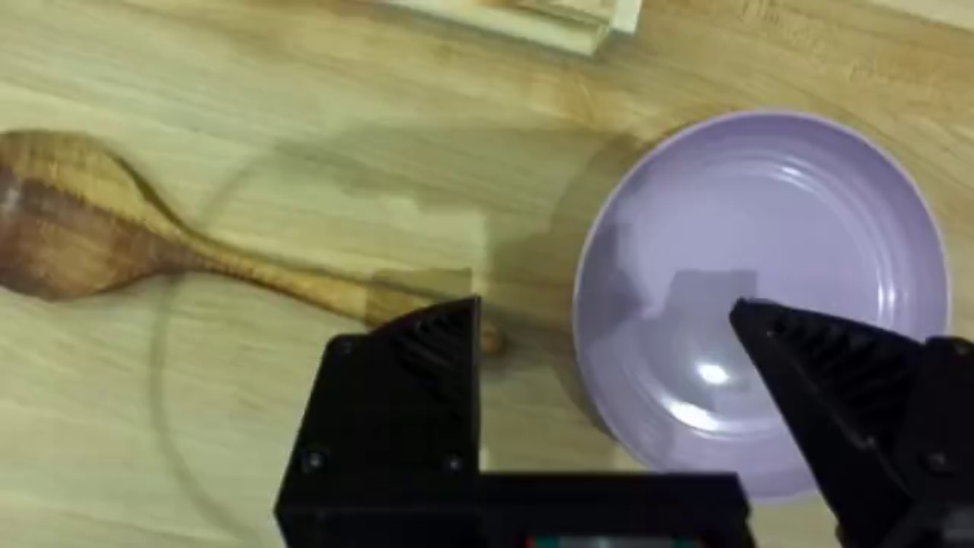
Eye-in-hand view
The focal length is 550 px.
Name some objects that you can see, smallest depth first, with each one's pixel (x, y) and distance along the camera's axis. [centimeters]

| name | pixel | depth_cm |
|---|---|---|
| wooden spoon | [75, 221] | 24.3 |
| purple bowl | [792, 209] | 26.7 |

